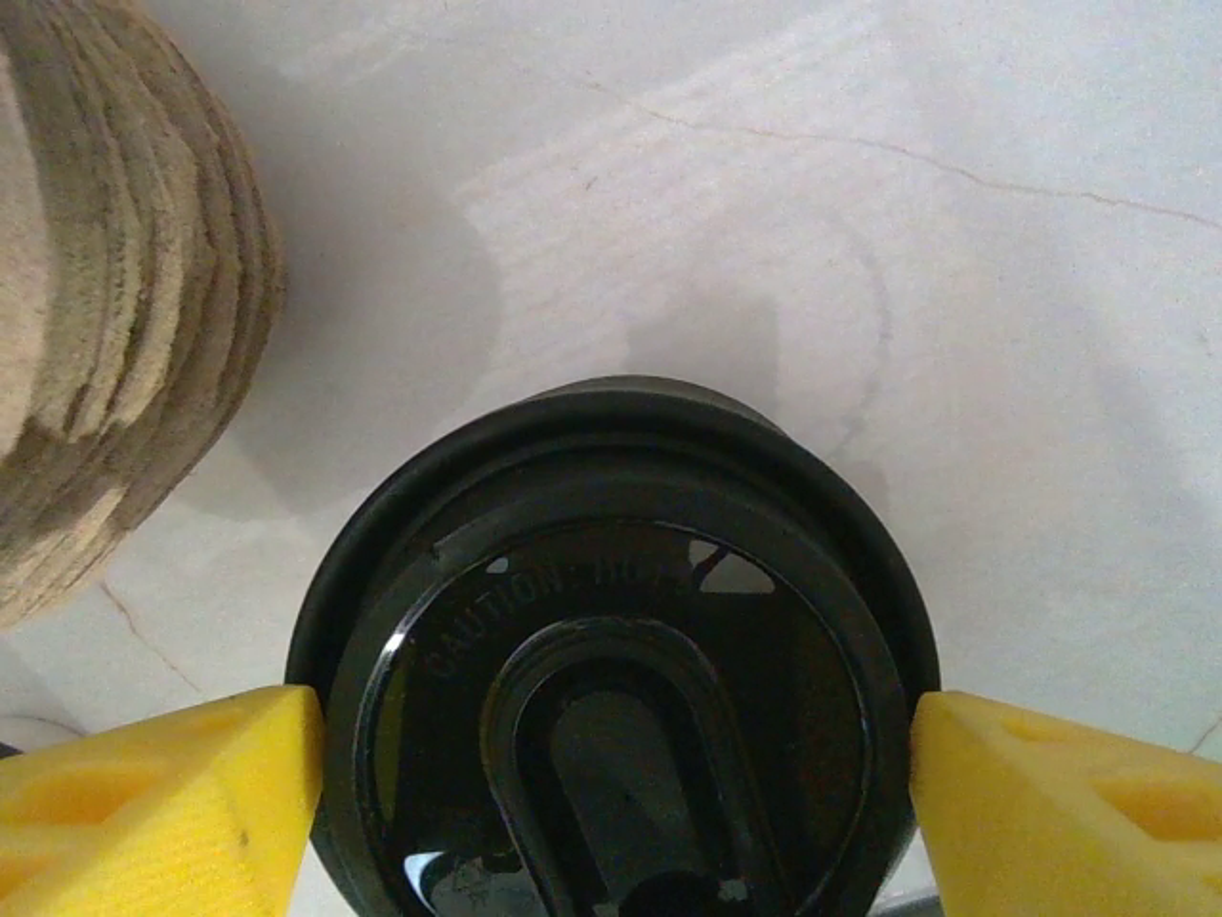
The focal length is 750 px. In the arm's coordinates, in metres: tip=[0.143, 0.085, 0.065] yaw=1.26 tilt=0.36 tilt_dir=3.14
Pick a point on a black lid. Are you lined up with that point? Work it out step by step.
Black lid: pixel (611, 650)
Where the gripper would land: (618, 727)
Gap right in the image ~ 0.000 m
Gap up in the image ~ 0.015 m
Image right, in the arm's axes = (cos(yaw), sin(yaw)) = (cos(1.26), sin(1.26)) = (0.306, 0.952)
Image up, in the arm's axes = (-sin(yaw), cos(yaw)) = (-0.952, 0.306)
Move = gap right * image right + gap up * image up = 0.000 * (0.306, 0.952) + 0.015 * (-0.952, 0.306) = (-0.014, 0.005) m
Goal = tip + move = (0.143, 0.085) + (-0.014, 0.005) = (0.129, 0.090) m
Length of the move = sqrt((-0.014)**2 + 0.005**2) = 0.015 m
Lined up (within 0.02 m)? 0.015 < 0.02, so yes
